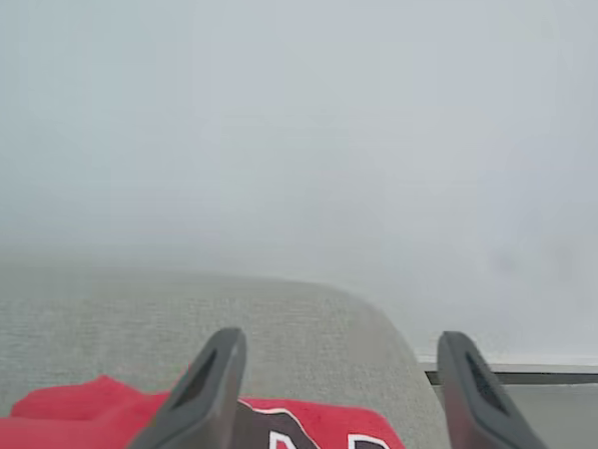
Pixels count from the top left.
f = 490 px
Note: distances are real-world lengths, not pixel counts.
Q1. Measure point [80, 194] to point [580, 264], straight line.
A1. ~658 mm

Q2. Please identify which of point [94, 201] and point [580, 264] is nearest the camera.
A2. Point [94, 201]

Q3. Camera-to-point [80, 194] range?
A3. ~494 mm

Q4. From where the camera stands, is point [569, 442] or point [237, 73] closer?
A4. Point [237, 73]

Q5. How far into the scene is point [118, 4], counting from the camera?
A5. ~405 mm

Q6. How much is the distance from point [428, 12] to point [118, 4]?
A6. ~254 mm

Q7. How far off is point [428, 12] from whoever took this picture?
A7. ~444 mm

